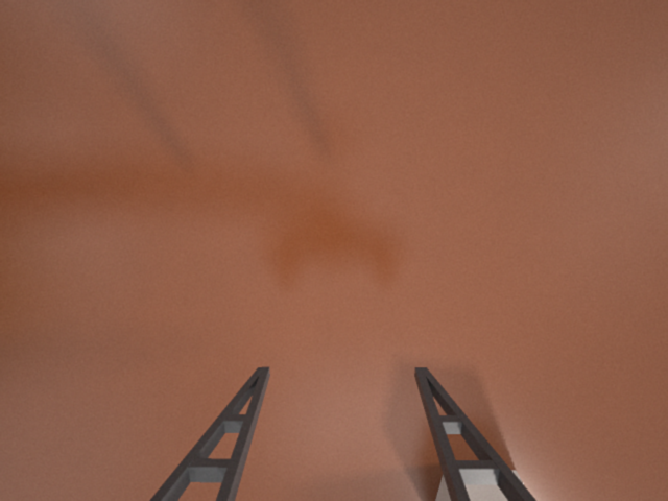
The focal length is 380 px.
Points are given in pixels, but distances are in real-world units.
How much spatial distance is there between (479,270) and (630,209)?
76 mm

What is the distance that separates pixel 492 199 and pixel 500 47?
0.065m

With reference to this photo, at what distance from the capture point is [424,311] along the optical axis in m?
0.194

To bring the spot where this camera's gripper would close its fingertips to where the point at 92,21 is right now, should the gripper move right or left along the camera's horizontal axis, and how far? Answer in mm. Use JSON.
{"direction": "left", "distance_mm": 104}

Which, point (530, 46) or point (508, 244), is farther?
point (508, 244)

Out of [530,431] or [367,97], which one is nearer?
[367,97]

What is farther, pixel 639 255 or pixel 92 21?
pixel 639 255

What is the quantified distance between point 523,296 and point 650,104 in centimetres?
10.2

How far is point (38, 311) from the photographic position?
19.3 cm

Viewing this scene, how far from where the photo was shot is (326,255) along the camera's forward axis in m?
0.186

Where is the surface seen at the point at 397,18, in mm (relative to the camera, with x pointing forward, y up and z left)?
(157, 97, -26)

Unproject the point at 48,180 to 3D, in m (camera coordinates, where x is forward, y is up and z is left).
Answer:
(0.175, 0.033, 0.132)

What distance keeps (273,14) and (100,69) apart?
0.078m

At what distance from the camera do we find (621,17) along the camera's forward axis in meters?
0.158

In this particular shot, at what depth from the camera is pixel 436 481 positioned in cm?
22.5

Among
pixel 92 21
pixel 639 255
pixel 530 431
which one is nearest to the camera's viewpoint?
pixel 92 21

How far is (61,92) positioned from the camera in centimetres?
16.4

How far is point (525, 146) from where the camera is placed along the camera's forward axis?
0.564 ft

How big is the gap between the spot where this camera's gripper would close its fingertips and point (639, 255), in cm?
15.9

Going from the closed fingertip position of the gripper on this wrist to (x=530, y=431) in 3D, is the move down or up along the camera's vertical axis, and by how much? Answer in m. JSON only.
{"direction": "down", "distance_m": 0.055}

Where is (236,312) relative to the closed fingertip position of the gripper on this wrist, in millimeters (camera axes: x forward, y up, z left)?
(44, 16, 53)

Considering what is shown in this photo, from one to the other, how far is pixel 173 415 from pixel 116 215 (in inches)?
4.49

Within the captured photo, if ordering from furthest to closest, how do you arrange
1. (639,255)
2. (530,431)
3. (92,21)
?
(530,431) → (639,255) → (92,21)

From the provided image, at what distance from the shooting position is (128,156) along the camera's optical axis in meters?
0.172

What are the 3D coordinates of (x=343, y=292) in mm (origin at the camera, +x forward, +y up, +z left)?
(191, -21, -5)

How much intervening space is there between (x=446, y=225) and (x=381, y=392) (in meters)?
0.098

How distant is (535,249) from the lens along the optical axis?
18.6 cm
